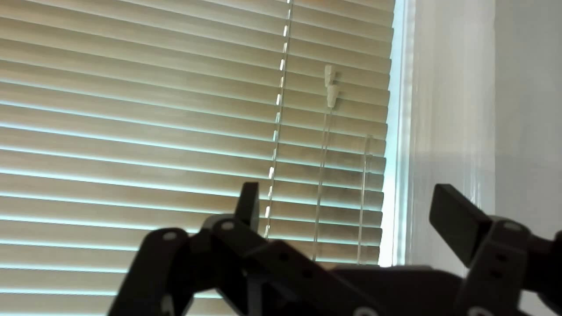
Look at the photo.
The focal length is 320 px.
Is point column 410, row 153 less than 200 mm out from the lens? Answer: nope
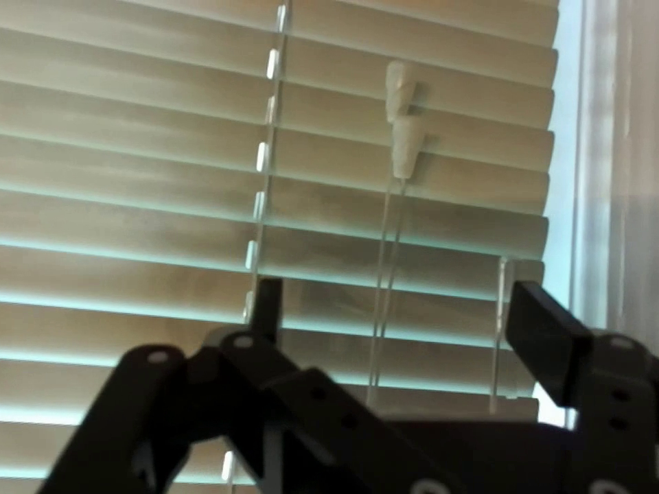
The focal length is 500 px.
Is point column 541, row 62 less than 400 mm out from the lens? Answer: yep
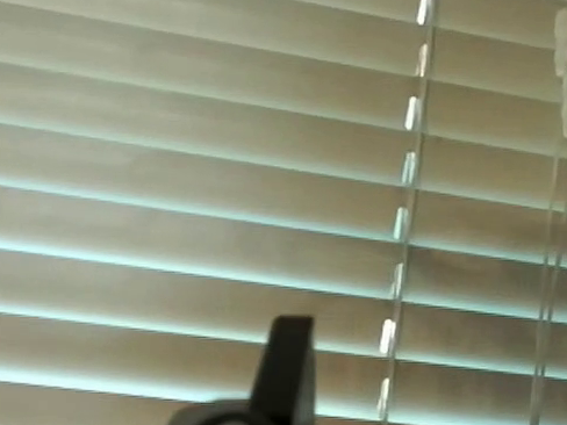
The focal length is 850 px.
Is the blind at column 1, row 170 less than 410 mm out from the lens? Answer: yep
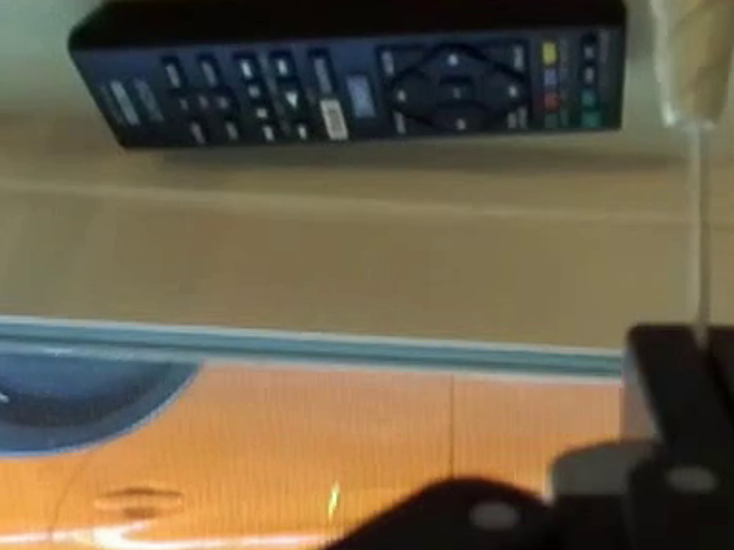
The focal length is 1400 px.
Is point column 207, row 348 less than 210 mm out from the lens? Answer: nope
